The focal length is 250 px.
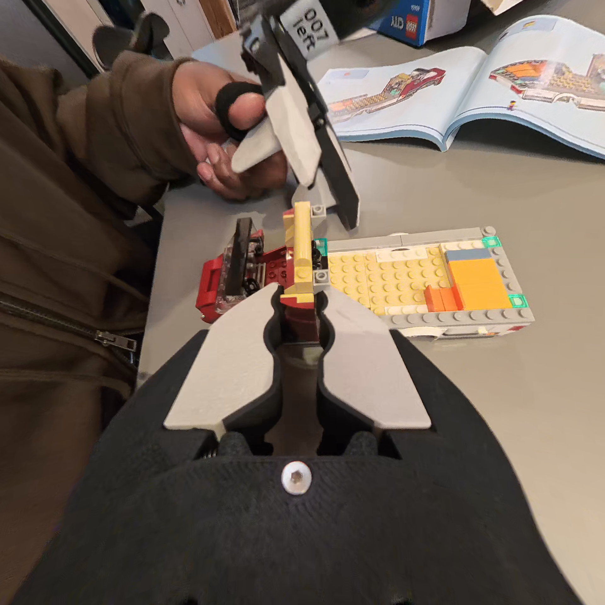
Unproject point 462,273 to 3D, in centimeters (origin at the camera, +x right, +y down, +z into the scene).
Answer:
(9.2, -1.7, 14.6)

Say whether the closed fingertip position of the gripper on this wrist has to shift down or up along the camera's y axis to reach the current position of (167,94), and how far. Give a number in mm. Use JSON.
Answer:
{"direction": "up", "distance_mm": 166}

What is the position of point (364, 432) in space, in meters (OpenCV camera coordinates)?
(0.015, 0.031, 0.061)

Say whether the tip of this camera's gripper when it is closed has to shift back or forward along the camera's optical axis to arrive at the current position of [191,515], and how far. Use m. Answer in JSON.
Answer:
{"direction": "back", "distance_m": 0.100}

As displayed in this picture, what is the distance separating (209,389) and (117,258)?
0.256m

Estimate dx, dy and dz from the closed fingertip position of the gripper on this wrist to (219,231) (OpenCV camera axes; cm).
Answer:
(-8.7, -6.6, 12.3)

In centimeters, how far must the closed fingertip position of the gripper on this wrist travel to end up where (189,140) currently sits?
19.5

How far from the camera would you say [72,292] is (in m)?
0.206

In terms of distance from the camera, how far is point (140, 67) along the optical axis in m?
0.228

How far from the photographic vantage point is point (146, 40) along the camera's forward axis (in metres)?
0.361

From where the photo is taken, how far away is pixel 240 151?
0.564ft

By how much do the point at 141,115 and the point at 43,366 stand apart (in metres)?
0.224

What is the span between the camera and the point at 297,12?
184 mm

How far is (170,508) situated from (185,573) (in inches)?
0.40

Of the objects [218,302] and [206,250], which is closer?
[218,302]

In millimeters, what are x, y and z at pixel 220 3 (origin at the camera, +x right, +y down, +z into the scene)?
(-628, -2289, 1942)

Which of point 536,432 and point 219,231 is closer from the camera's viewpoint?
point 536,432

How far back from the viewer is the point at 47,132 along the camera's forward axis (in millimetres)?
256

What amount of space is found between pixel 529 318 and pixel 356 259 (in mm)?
97

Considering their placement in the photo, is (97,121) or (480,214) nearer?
(480,214)

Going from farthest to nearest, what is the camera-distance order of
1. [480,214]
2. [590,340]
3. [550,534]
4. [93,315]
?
[93,315]
[480,214]
[590,340]
[550,534]

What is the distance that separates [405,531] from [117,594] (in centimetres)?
4.5

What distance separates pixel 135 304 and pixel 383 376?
0.271m

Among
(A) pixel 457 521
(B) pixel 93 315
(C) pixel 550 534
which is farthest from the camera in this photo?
(B) pixel 93 315

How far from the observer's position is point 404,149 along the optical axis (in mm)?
243

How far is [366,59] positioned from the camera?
0.329 meters

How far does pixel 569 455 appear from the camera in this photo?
12.3cm
